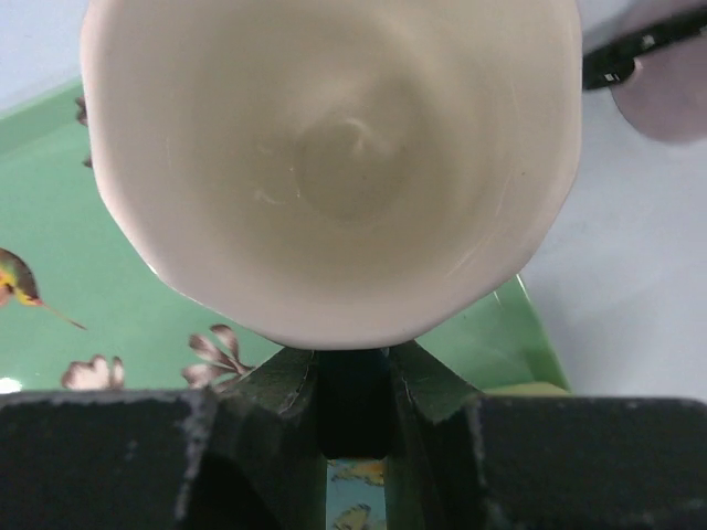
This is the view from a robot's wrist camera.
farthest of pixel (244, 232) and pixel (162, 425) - pixel (244, 232)
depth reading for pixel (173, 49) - 7.8 cm
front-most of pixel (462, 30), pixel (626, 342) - pixel (462, 30)
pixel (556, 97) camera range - 7.2 cm
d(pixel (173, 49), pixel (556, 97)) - 6.8 cm
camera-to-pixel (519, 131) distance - 7.7 cm
